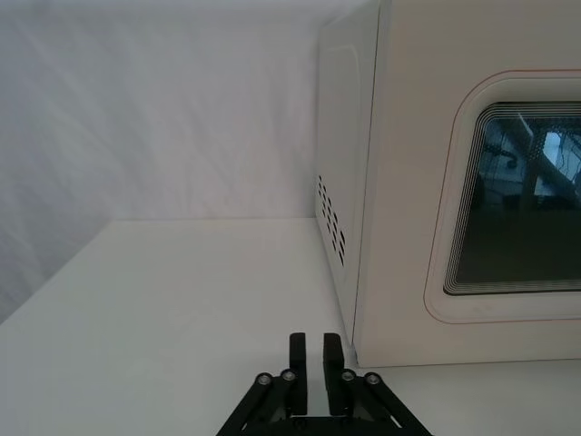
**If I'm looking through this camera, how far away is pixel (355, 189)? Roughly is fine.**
It's roughly 239 millimetres from the lens.

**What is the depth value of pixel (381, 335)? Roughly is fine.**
Somewhere near 245 millimetres.

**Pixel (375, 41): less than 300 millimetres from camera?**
yes

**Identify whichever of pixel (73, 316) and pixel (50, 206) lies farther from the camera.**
Looks like pixel (50, 206).

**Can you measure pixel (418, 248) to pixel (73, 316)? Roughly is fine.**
Around 306 millimetres.

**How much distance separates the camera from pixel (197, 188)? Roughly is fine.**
Its depth is about 510 millimetres.

